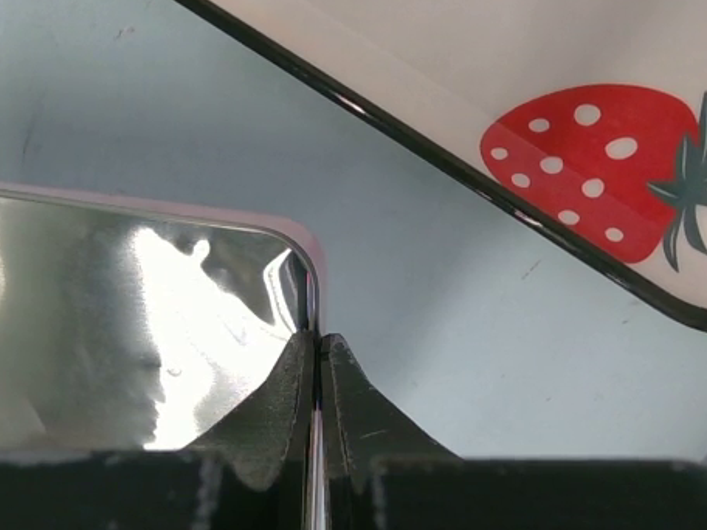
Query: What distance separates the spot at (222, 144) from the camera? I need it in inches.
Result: Estimated at 9 in.
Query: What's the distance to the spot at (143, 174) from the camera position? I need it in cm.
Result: 24 cm or so.
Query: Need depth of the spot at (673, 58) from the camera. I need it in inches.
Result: 8 in.
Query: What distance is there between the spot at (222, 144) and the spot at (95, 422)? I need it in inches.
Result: Around 4 in.
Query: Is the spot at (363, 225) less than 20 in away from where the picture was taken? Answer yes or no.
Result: yes
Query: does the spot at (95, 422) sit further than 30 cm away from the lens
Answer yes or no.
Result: no
